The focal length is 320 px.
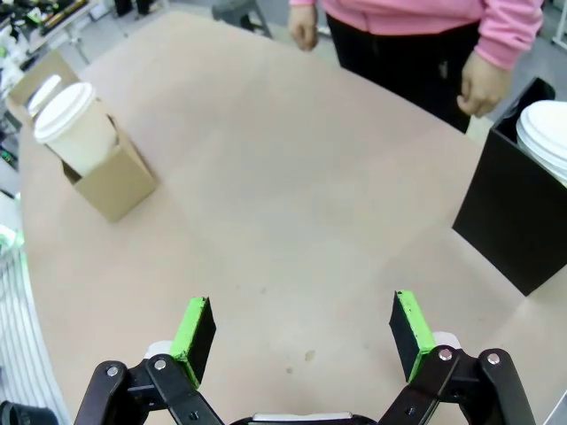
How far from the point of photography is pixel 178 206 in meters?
0.398

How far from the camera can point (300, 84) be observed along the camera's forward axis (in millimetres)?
468

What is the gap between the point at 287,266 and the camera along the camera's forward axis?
32.5cm

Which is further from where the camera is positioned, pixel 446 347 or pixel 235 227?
pixel 235 227

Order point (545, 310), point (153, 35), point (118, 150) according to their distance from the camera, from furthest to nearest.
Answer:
1. point (153, 35)
2. point (118, 150)
3. point (545, 310)

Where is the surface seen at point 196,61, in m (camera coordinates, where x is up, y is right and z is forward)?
(0.318, -0.175, 0.584)

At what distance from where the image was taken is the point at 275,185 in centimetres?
38.0

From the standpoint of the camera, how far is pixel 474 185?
0.235 m

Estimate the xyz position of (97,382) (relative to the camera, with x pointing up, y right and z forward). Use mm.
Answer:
(-51, -58, 79)

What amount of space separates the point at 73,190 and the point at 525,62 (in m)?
2.653

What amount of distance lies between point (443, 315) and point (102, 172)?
0.408m

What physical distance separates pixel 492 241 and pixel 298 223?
20.0cm

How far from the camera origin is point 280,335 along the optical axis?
29.1cm

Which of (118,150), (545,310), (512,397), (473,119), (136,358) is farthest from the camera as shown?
(473,119)

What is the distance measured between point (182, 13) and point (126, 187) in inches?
26.85

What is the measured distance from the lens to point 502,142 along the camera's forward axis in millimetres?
182

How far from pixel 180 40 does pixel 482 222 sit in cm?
73.2

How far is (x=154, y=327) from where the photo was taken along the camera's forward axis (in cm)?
32.2

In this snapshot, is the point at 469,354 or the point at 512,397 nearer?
the point at 512,397

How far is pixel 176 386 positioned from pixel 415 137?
14.97 inches

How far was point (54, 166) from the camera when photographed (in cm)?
53.5

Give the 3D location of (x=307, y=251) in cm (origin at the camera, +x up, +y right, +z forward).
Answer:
(-3.3, 2.5, 32.9)

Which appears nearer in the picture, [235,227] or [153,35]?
[235,227]
